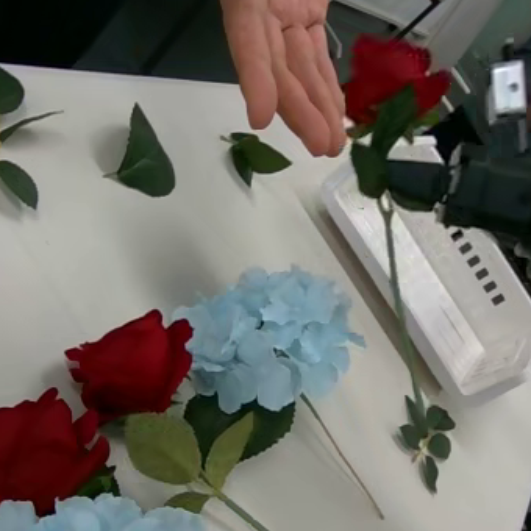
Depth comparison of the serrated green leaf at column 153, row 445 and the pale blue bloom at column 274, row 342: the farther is the pale blue bloom.
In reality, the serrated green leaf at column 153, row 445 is 5.1 centimetres wide.
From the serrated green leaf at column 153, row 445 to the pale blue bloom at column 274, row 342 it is 12.9 centimetres.
